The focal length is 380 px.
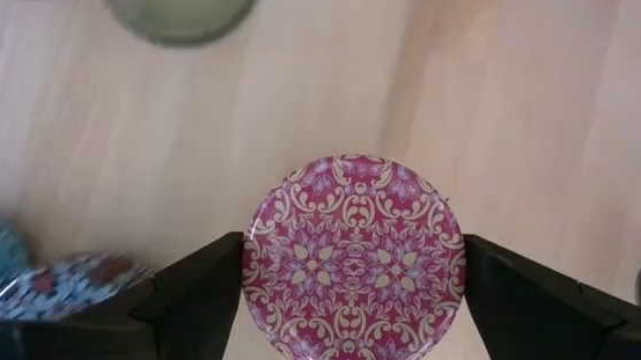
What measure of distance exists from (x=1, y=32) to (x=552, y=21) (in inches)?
14.21

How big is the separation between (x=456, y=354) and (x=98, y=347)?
1.052ft

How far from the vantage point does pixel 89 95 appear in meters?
0.16

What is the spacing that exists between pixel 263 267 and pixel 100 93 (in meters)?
0.11

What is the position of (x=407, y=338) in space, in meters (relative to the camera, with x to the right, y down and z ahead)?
(0.024, 0.043, 0.101)

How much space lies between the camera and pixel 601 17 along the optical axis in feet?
1.00

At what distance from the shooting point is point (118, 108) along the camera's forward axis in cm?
15.8

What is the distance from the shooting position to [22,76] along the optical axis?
0.514ft

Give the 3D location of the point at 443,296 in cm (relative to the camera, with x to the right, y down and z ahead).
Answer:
(3.3, 3.2, 10.1)

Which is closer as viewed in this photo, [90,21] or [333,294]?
[333,294]

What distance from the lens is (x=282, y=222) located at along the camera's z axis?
0.10m

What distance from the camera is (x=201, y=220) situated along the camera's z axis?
6.27 inches

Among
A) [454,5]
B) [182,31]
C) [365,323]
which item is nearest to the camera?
[365,323]

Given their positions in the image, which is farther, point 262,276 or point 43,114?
point 43,114

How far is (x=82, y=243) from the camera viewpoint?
0.520 feet

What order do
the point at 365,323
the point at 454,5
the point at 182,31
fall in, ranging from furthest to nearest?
the point at 454,5, the point at 182,31, the point at 365,323

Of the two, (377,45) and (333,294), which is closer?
(333,294)

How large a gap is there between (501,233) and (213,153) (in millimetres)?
249

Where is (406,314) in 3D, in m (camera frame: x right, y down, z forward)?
(0.023, 0.037, 0.102)

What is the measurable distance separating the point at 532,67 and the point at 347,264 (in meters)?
0.28

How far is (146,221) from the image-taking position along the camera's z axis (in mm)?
159

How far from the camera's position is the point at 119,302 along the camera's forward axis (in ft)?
0.21

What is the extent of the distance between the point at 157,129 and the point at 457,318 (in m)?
0.27
